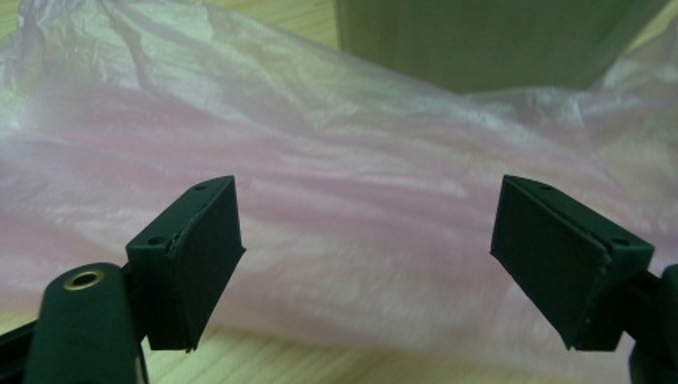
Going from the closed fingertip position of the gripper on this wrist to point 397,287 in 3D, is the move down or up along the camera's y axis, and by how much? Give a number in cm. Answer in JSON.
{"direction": "down", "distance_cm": 3.9}

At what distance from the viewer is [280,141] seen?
0.656 ft

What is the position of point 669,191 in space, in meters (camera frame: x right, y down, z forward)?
(0.171, -0.001, 0.179)

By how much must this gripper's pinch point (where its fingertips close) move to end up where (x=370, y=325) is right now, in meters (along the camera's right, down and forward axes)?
(0.003, 0.052, 0.030)

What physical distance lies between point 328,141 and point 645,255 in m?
0.154

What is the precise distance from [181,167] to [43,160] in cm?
7.9

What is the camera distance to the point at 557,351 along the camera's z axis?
13.5 cm

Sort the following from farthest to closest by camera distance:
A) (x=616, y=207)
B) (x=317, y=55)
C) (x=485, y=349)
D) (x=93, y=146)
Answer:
(x=317, y=55) > (x=93, y=146) > (x=616, y=207) > (x=485, y=349)

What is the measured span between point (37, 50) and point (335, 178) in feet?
0.831

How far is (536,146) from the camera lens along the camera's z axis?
0.643 ft

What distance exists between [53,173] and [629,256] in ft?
0.806

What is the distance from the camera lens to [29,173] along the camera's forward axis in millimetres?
188

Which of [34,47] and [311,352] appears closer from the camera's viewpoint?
[311,352]

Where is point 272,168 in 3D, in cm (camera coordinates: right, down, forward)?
(-3.6, -1.3, 18.8)

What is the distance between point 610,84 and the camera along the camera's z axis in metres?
0.228

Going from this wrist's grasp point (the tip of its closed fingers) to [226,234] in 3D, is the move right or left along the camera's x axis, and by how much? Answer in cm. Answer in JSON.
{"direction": "left", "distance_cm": 4.0}

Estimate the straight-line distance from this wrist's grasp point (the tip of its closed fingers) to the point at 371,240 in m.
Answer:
0.056

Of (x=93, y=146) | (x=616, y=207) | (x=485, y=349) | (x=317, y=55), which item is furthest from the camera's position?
(x=317, y=55)

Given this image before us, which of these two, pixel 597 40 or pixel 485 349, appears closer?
pixel 485 349

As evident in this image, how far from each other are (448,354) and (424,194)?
75mm

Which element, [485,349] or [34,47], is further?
[34,47]

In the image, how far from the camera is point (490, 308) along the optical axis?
14.5 cm

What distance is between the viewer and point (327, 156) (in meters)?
0.193

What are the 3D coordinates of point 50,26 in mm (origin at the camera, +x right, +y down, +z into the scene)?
(-230, -133, 275)

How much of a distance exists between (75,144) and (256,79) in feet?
0.374

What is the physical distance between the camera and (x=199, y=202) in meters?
0.083

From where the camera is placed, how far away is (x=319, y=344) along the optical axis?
0.138m
